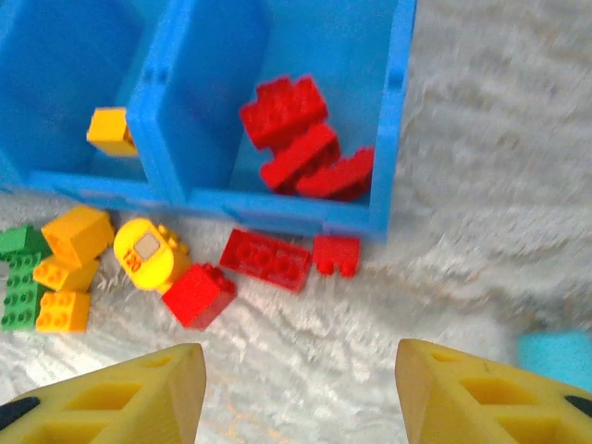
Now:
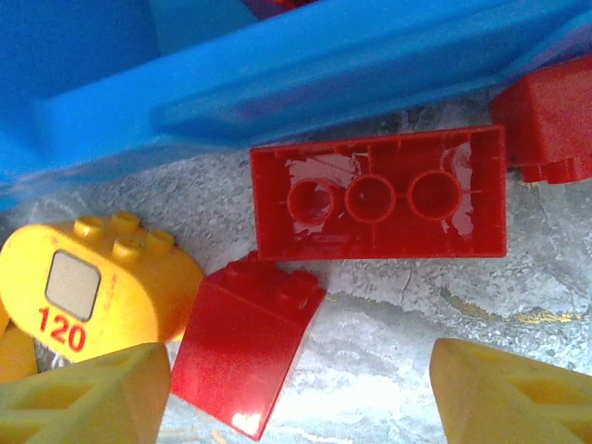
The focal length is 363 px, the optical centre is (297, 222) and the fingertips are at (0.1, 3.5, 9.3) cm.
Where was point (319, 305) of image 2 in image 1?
[232, 298]
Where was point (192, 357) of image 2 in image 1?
[177, 291]
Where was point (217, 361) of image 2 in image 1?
[186, 293]
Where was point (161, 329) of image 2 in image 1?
[170, 276]
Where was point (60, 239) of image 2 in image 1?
[152, 228]
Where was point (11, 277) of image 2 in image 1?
[124, 234]
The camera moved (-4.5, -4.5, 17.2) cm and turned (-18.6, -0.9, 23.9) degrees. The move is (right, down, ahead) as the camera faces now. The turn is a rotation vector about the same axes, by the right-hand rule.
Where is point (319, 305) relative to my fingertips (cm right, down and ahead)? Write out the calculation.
Match in image 1: (232, 298)
Lens distortion: small
Without the rotation = (232, 298) rotated by (18.6, 0.9, -23.9) degrees = (251, 200)
Parallax in y = 200 - 305 = -105 px
Pixels from centre = 200 - 222 = -22 px
Depth = (focal length × move down - pixels from centre × move ahead) / parallax = (363 × (-4.5) - (-22) × 17.2) / (-105) = (-1633.5 - (-378.4)) / (-105) = -1255.1 / (-105) = 12.0 cm
Right of the camera = (x - centre x) × depth / focal length = (319 - 297) × 12.0 / 363 = 0.7 cm
Down from the camera = (y - centre y) × depth / focal length = (305 - 222) × 12.0 / 363 = 2.7 cm
Offset = (right, down, depth) - fingertips = (0.7, 2.7, 12.0) - (0.1, 3.5, 9.3) = (0.6, -0.8, 2.7) cm
Between the fingers? no
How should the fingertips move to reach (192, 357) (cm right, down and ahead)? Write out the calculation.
Match in image 1: (177, 291)
Lens distortion: small
Without the rotation = (177, 291) rotated by (18.6, 0.9, -23.9) degrees = (200, 216)
Parallax in y = 216 - 357 = -141 px
Pixels from centre = 216 - 222 = -6 px
Depth = (focal length × move down - pixels from centre × move ahead) / parallax = (363 × (-4.5) - (-6) × 17.2) / (-141) = (-1633.5 - (-103.2)) / (-141) = -1530.3 / (-141) = 10.9 cm
Right of the camera = (x - centre x) × depth / focal length = (192 - 297) × 10.9 / 363 = -3.2 cm
Down from the camera = (y - centre y) × depth / focal length = (357 - 222) × 10.9 / 363 = 4.1 cm
Offset = (right, down, depth) - fingertips = (-3.2, 4.1, 10.9) - (0.1, 3.5, 9.3) = (-3.3, 0.6, 1.6) cm
Between the fingers? maybe
